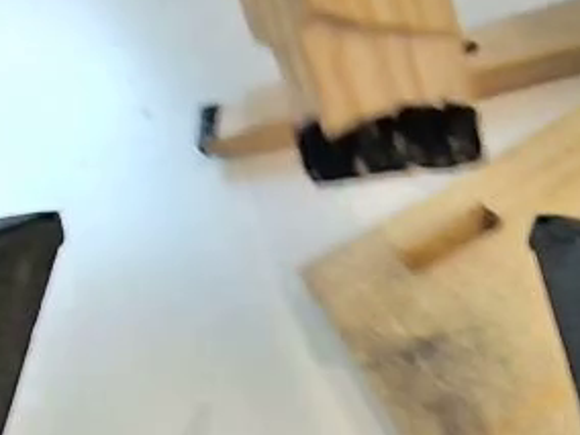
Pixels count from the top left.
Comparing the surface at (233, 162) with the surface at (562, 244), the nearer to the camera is the surface at (562, 244).
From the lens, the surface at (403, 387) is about 0.19 m away.
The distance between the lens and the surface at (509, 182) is 0.23 m.
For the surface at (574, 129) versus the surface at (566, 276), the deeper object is the surface at (574, 129).
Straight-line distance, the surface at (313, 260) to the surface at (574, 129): 0.11 m.
